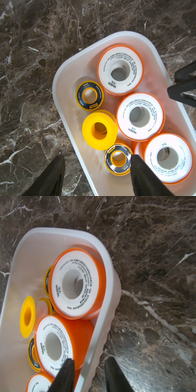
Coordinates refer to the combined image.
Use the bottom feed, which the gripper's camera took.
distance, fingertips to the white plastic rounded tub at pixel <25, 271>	6.3 in
